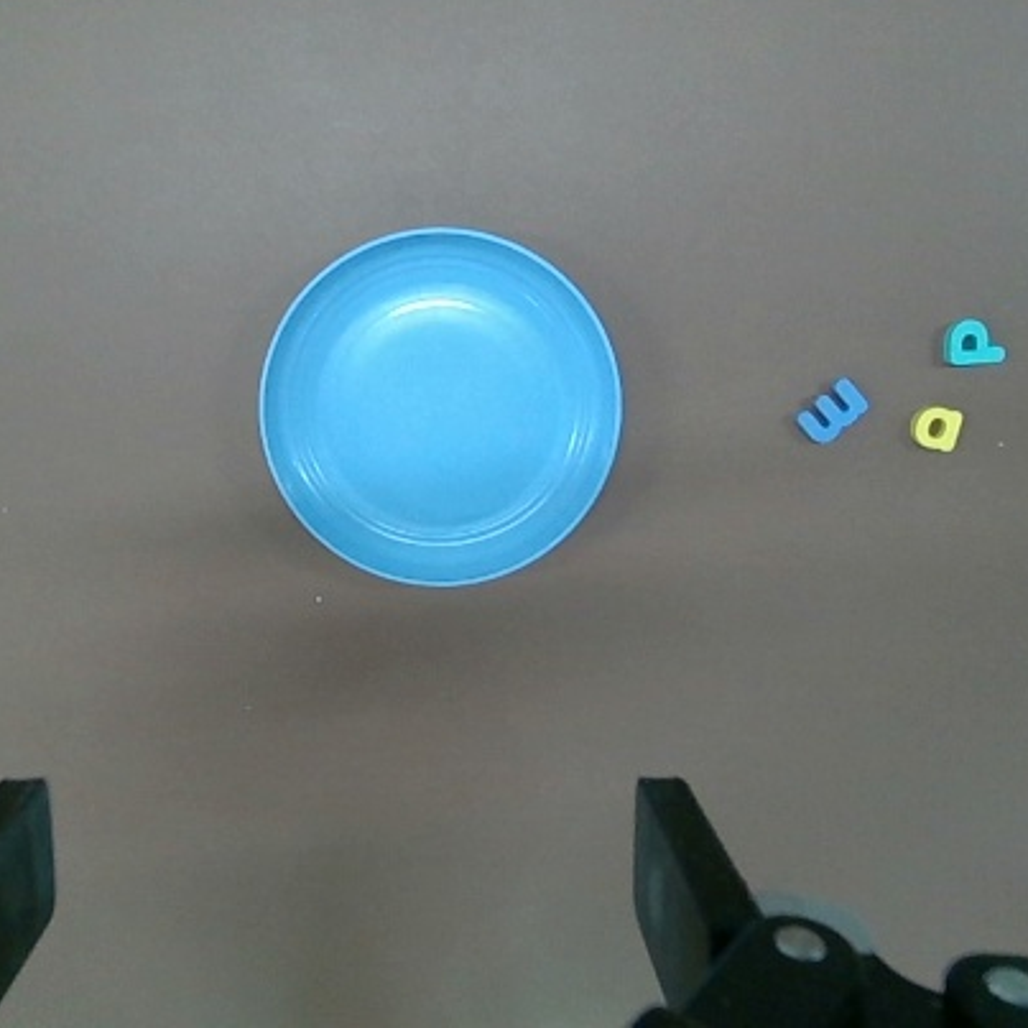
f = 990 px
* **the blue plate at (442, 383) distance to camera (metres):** 0.555
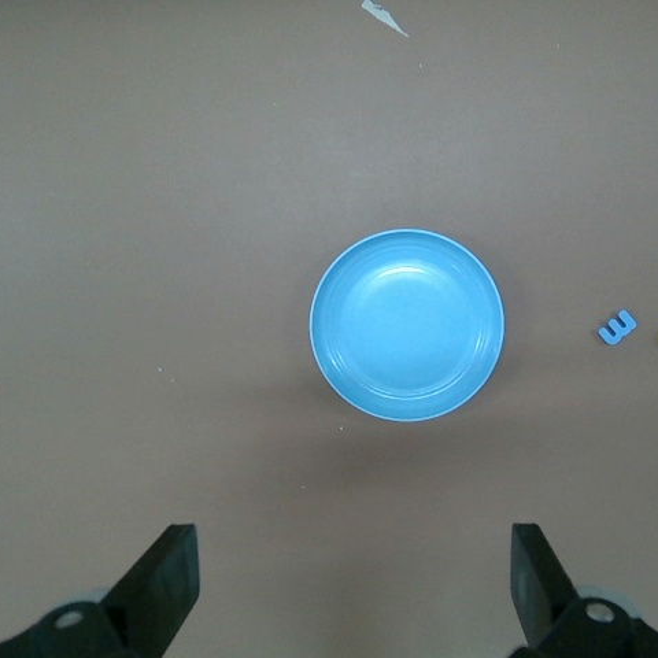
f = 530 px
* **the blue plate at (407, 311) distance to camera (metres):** 0.555
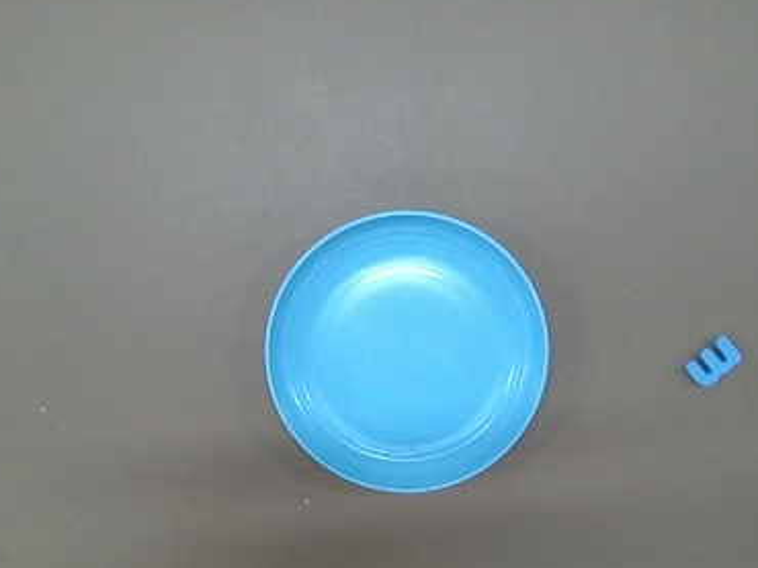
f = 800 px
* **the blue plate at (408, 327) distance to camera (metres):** 0.568
